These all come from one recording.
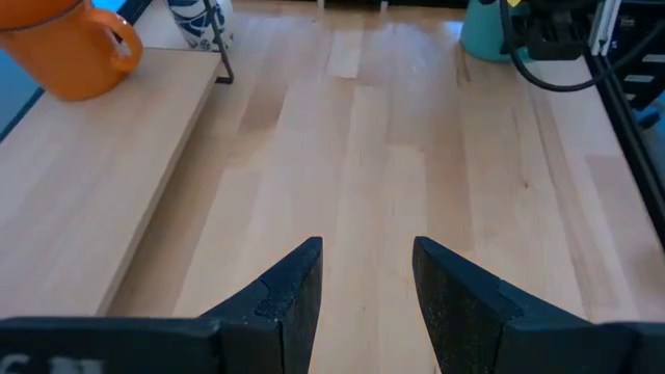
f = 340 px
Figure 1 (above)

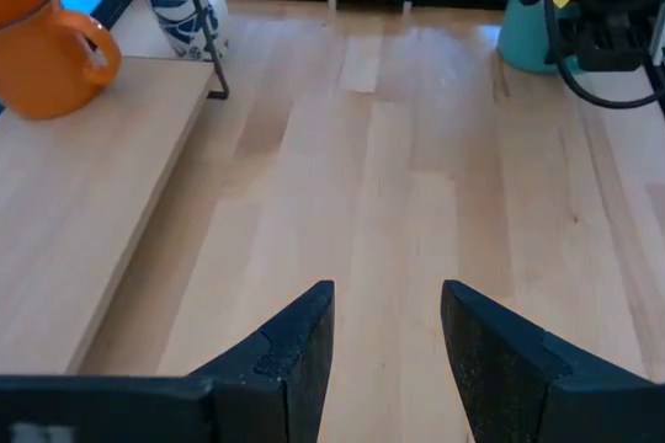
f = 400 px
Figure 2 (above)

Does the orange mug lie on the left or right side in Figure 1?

left

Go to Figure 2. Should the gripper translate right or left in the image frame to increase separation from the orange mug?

right

